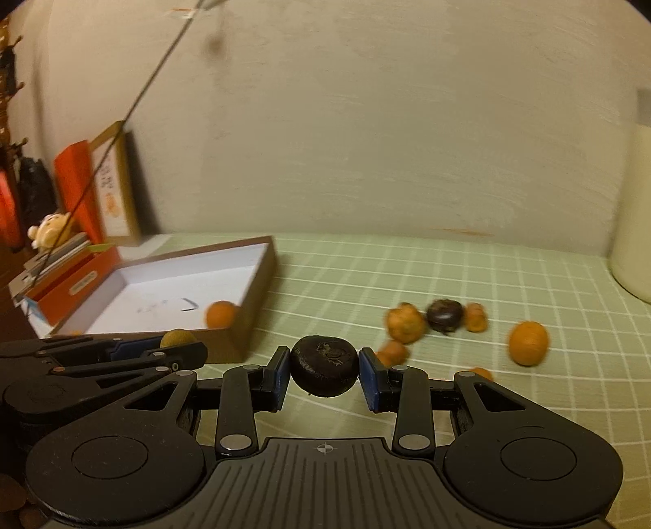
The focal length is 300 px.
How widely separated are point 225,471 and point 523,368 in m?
0.258

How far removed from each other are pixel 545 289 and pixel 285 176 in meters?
0.445

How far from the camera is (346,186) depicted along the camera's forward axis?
0.481 m

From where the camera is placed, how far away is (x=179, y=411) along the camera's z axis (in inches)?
2.58

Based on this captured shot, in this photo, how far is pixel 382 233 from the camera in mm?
500

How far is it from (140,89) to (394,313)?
2.449 feet

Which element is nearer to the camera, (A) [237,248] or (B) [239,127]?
(A) [237,248]

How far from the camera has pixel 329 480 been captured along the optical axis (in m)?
0.047

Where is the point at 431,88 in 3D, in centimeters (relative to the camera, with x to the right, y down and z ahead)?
(14.4, -26.6, 34.3)

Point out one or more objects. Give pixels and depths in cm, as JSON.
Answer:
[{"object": "dark round fruit", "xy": [325, 366], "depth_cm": 12.5}]

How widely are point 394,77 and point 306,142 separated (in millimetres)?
181

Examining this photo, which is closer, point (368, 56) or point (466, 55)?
point (466, 55)

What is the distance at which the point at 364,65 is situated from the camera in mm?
360

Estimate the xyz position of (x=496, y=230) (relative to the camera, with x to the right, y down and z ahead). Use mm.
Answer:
(259, -76, 411)

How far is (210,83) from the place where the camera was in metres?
0.459

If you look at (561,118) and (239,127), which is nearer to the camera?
(561,118)

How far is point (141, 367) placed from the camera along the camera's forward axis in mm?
134

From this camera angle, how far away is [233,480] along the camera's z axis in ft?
0.148
